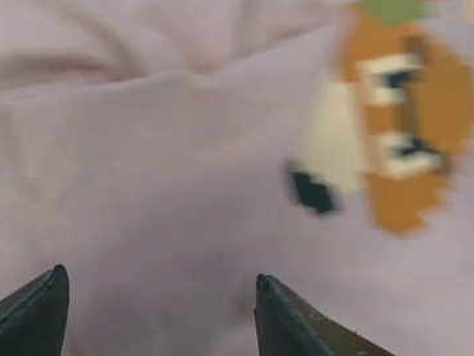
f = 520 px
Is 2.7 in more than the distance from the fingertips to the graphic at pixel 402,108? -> no
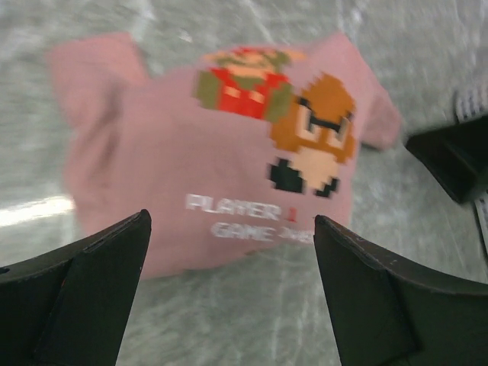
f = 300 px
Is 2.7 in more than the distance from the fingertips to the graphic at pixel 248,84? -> no
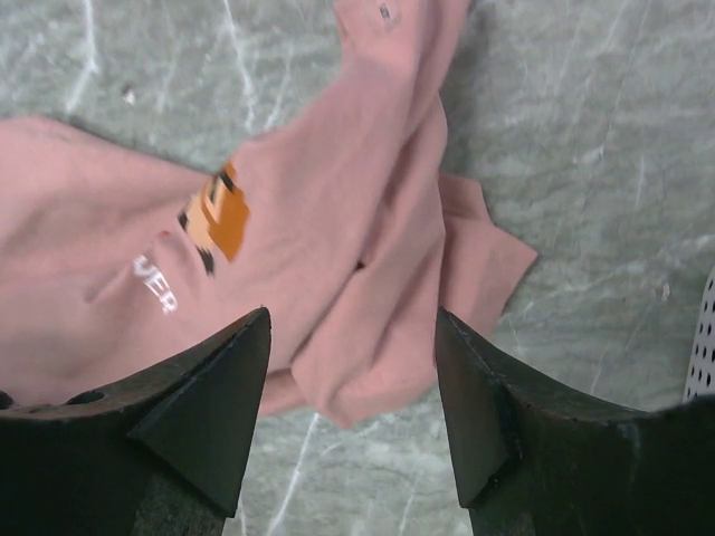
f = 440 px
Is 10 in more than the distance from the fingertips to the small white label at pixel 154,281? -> yes
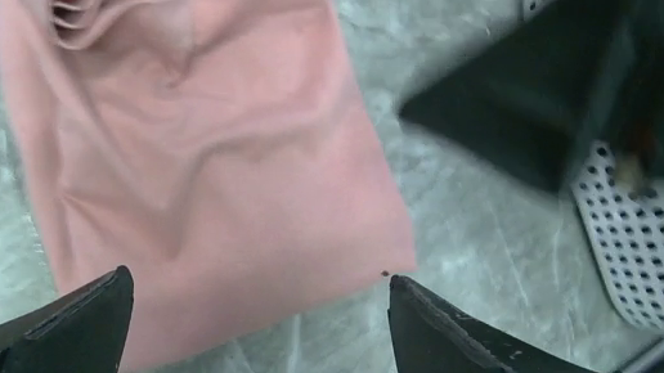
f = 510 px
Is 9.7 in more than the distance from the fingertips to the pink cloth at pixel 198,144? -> yes
